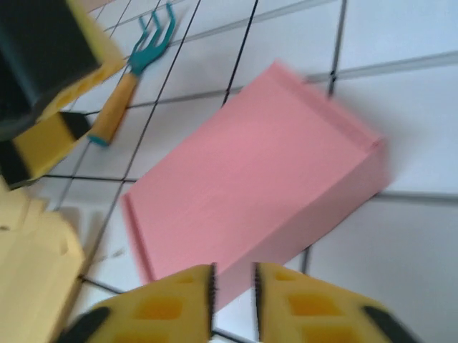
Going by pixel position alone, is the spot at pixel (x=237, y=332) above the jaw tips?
no
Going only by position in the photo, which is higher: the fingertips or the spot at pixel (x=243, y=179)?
the spot at pixel (x=243, y=179)
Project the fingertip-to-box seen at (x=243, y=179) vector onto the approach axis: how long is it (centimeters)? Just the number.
7.9
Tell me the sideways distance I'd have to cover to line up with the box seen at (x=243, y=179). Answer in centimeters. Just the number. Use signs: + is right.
+0.6
